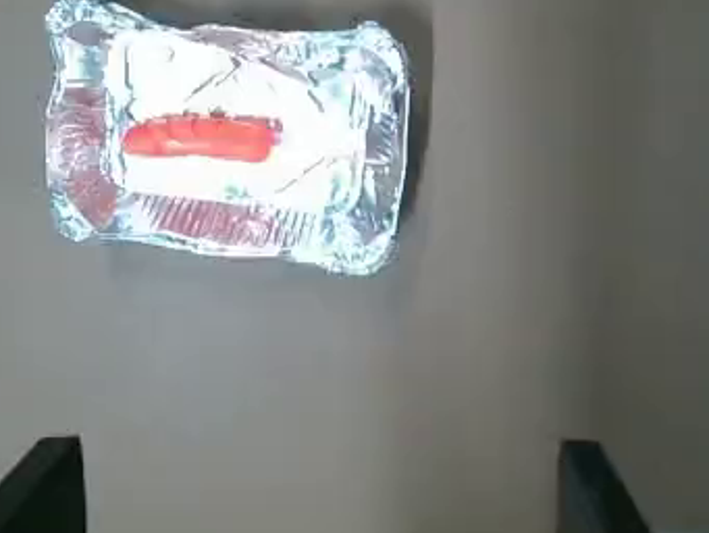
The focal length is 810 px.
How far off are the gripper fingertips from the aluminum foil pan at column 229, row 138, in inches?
15 inches
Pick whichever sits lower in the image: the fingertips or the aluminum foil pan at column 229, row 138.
the fingertips
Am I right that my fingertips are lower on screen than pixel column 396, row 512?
no
